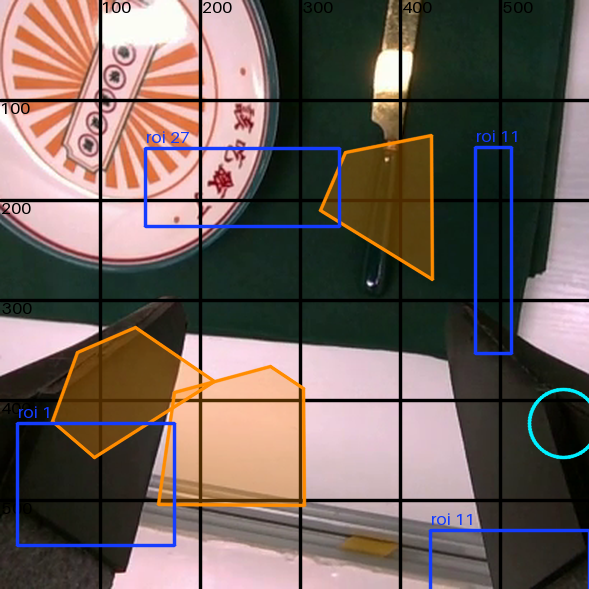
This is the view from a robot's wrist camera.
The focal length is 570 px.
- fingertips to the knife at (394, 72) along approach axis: 15.3 cm
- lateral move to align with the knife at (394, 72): 3.3 cm to the right
